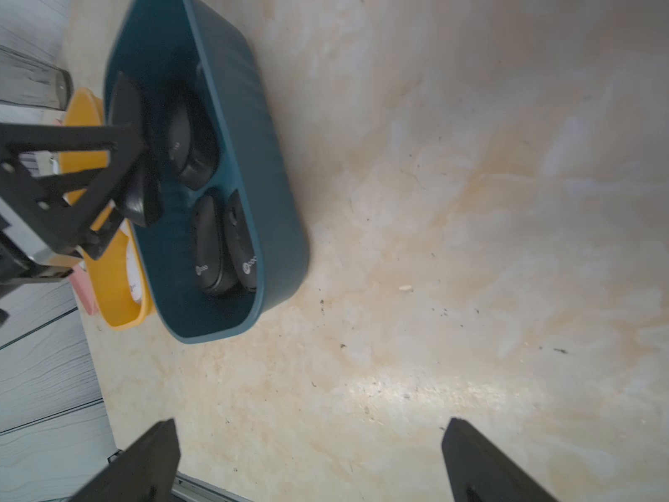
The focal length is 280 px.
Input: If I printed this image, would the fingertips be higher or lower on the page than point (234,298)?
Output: Lower
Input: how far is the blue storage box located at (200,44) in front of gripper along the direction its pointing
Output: 14.3 centimetres
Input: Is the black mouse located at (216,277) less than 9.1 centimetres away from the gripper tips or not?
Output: No
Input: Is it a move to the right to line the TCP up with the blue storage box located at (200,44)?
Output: No
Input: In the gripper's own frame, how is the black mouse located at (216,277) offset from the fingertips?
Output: Left by 9.0 centimetres, then down by 3.8 centimetres, then forward by 16.2 centimetres
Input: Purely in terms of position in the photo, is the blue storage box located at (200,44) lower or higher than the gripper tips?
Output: Higher
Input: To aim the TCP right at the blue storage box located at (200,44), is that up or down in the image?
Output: Up
